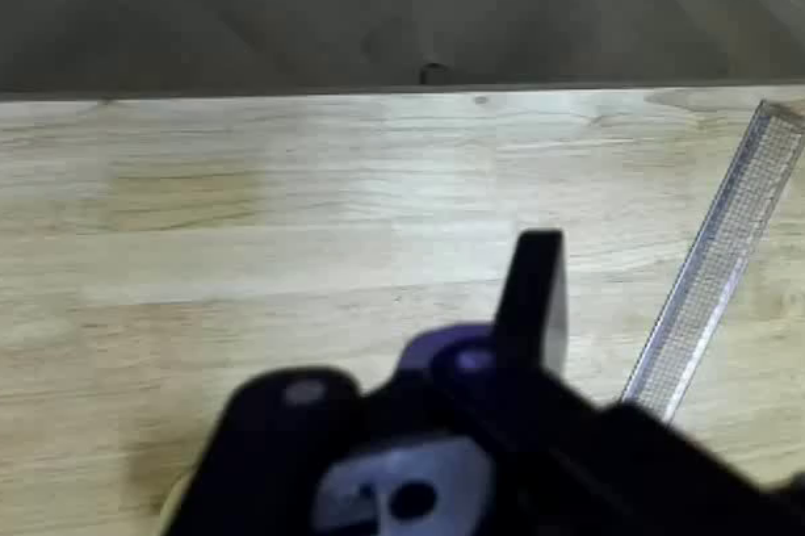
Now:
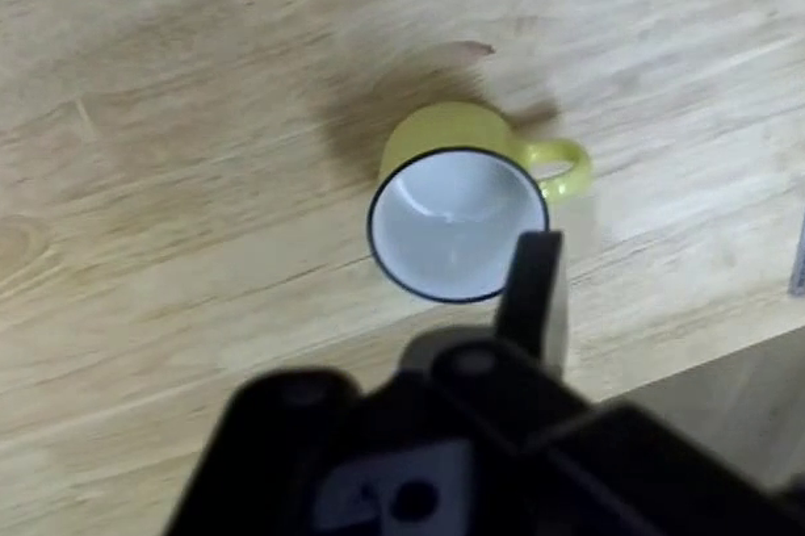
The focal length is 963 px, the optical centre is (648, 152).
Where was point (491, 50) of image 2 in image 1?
hidden
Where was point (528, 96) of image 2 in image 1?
hidden
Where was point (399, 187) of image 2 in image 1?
hidden
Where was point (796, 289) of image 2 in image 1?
out of view
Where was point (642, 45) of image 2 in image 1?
hidden
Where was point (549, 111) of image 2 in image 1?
hidden
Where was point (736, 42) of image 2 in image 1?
hidden
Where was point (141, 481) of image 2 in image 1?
out of view
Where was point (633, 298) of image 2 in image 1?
out of view
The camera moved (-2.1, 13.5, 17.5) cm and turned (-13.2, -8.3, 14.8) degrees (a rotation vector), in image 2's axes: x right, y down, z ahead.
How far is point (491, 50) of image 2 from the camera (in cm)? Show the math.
In image 1: hidden, so can't triangulate
Depth by eye ≈ 56.9 cm
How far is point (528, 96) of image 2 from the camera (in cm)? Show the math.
In image 1: hidden, so can't triangulate
Depth by eye ≈ 58.6 cm
